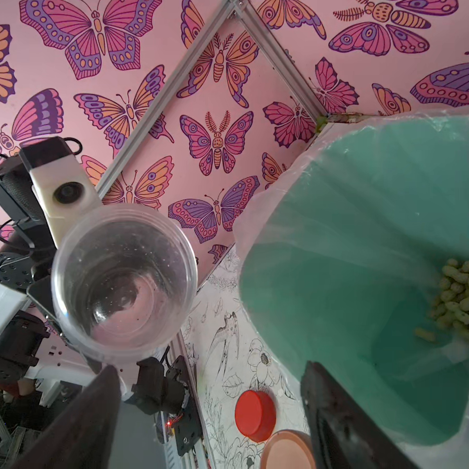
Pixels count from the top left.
**Question:** Image-space vertical direction needed to move the red lid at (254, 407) onto the teal bin at (416, 192): up or down?
A: down
B: up
**Answer:** B

**Question:** in the image, relative to the teal bin at (416, 192), is the red lid left or right?
A: left
B: right
**Answer:** A

**Question:** Which way, closer to the camera or farther from it, must the red lid be carried to arrive at the teal bin at (416, 192)?
A: farther
B: closer
**Answer:** B

